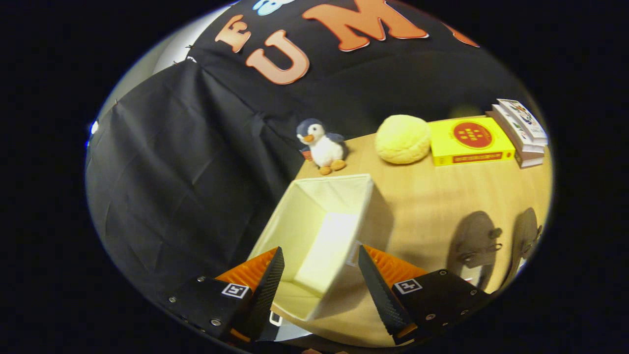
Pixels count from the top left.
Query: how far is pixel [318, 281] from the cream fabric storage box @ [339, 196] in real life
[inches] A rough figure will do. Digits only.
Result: 10
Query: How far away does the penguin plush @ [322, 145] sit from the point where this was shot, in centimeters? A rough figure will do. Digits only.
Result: 53
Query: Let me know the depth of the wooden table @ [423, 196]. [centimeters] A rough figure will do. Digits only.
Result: 32
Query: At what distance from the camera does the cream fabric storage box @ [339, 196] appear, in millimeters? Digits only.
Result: 335
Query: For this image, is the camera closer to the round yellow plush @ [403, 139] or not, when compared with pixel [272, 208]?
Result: yes
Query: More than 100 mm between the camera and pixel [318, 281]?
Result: yes
